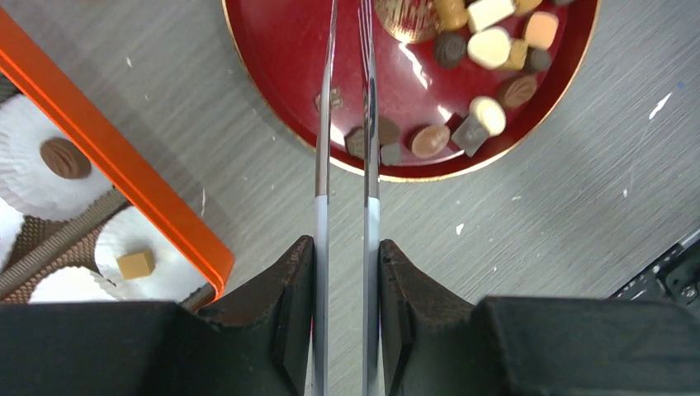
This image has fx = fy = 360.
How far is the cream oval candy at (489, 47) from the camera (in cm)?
30.1
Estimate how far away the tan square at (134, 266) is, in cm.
28.6
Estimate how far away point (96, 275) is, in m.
0.30
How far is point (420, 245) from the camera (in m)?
0.35
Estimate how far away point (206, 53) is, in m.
0.28
